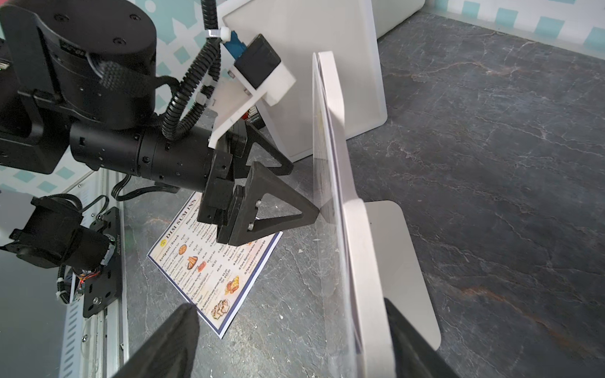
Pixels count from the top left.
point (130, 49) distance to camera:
0.134 meters
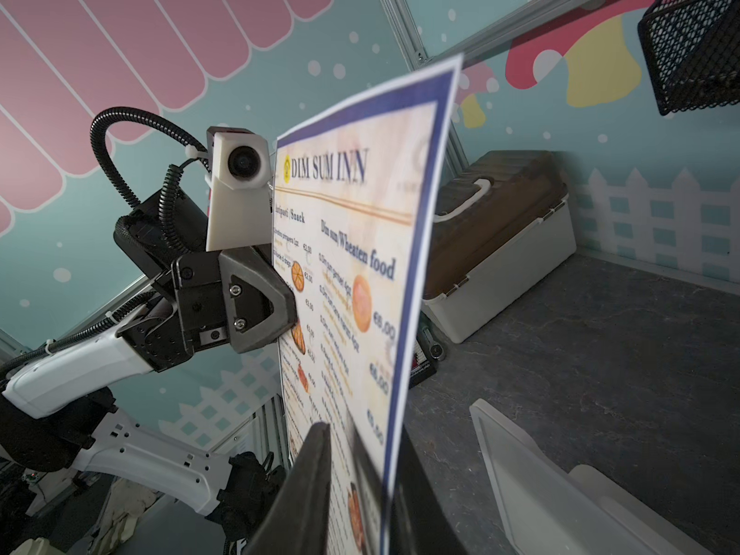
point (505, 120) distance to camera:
0.647 meters
